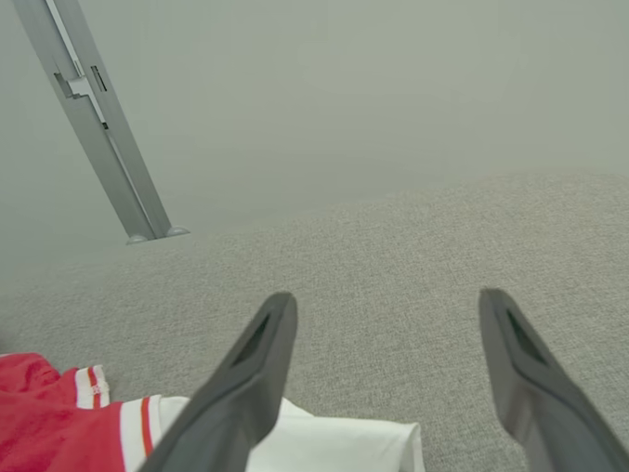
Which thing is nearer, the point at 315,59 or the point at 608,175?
the point at 608,175

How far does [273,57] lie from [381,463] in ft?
2.065

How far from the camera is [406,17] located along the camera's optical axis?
677mm

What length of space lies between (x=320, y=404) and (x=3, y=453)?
0.460ft

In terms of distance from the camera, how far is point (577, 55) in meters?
0.714

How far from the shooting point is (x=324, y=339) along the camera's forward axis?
26.8 centimetres

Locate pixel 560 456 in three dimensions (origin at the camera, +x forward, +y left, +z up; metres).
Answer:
(0.063, -0.037, -0.033)

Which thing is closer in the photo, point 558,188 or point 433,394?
point 433,394

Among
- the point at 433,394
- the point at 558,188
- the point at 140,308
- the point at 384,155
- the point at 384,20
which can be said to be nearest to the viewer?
the point at 433,394

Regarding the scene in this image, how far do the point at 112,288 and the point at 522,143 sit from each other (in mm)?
687

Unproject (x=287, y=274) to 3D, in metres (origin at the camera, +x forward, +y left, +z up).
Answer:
(0.342, 0.019, -0.029)

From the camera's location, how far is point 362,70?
27.81 inches

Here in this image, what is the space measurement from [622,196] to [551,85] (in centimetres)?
44.7

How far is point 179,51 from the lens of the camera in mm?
682

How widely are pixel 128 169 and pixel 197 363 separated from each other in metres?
0.557

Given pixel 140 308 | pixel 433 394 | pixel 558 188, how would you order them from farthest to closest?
pixel 558 188, pixel 140 308, pixel 433 394

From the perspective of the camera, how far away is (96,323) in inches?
13.10

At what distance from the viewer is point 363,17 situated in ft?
2.211

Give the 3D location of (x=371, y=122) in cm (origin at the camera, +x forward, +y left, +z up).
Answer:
(74.3, -9.2, 18.1)

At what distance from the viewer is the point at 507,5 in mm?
676

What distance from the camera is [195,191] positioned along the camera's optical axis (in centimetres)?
77.7

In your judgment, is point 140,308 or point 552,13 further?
point 552,13

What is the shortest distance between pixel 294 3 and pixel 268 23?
0.149 ft
